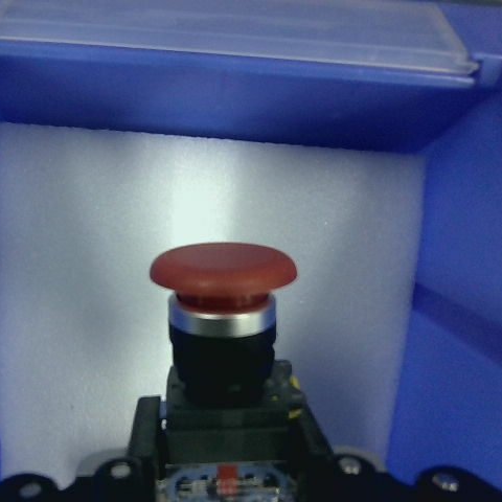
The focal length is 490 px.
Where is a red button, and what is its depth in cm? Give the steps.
Location: (214, 276)
Endpoints: (151, 277), (295, 277)
Size in the image = 295 − 151 = 144 px
True size ≈ 4.2 cm
Distance = focal length × true size / size in the image = 490 × 4.2 / 144 = 14.3 cm
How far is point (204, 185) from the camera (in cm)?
19.7
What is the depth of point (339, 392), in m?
0.210
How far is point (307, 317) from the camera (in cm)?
20.5
